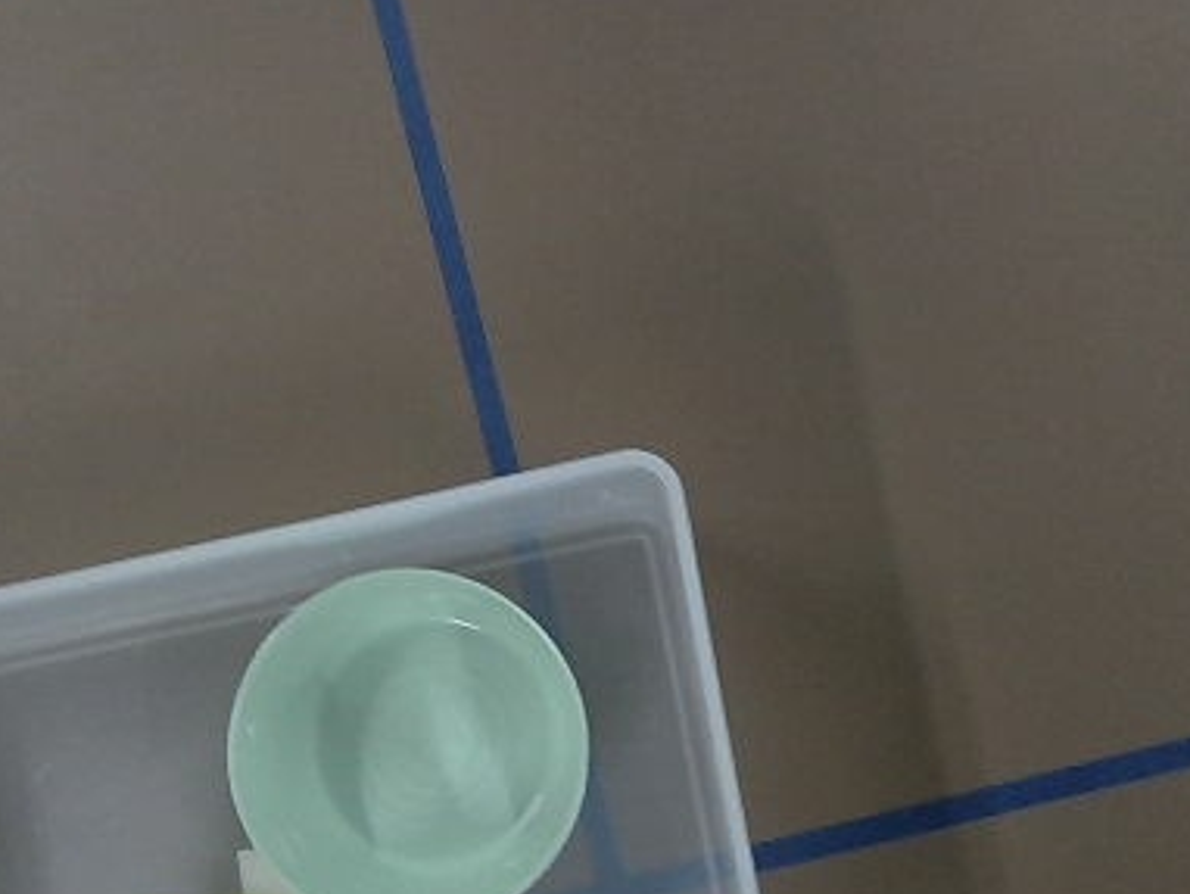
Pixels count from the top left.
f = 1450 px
More than 50 millimetres wide: is that true of the mint-green bowl @ (409, 718)?
A: No
B: Yes
Answer: B
